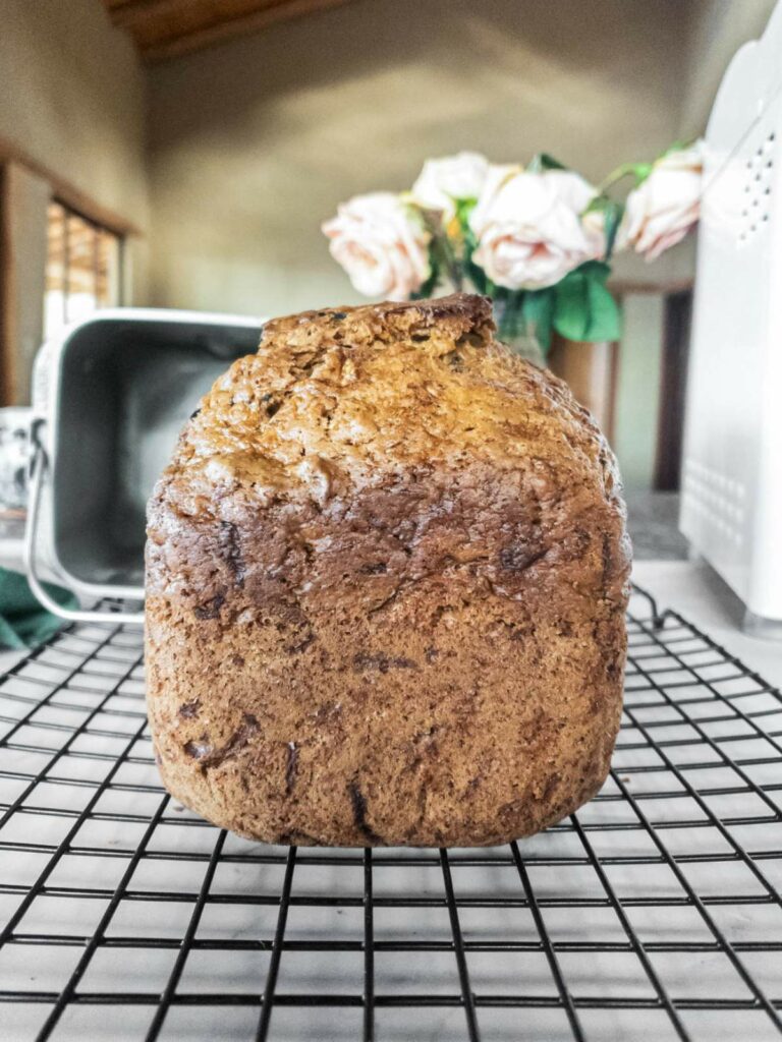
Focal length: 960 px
Can you tell how far the loaf of bread is from the camera (mm)? Reply in plain English. -> 248 millimetres from the camera.
how far the surface at (435, 684) from the bread machine pan at (113, 440)
In mm, please. Reply in plain English. -> Around 250 millimetres, point to point.
Let me know how far beyond the surface at (246, 865) the bread machine pan at (113, 440) sits along the viewing direction. In mm, please. Reply in plain English. -> That's about 189 millimetres.
Where along the depth axis is the surface at (314, 800), counting from the camera (mm)? Reply in plain English. -> It's 247 millimetres away.
How far from the camera would you say the surface at (294, 748) is (mm)? Reply in plain English. -> Close to 247 millimetres.
